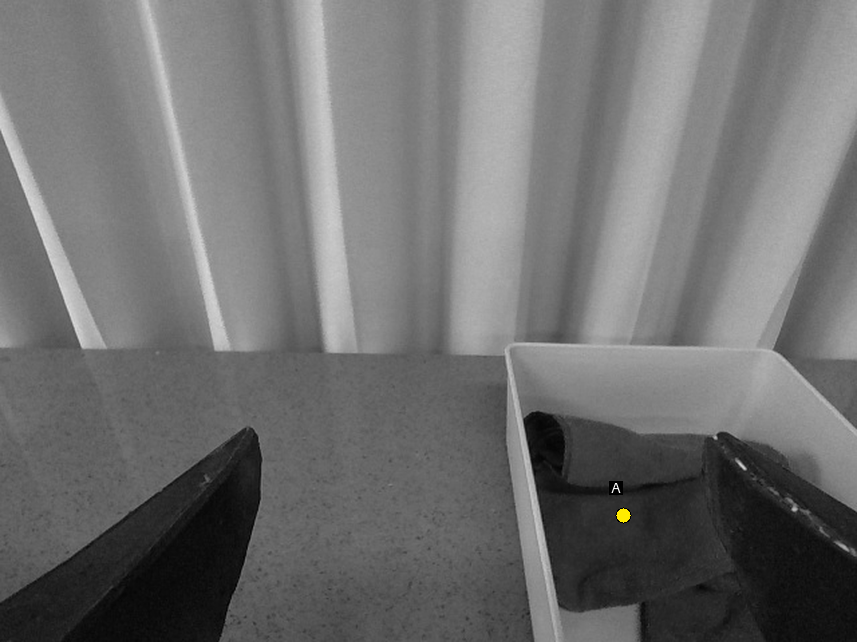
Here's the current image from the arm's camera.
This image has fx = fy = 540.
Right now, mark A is 36 cm from the gripper tips.
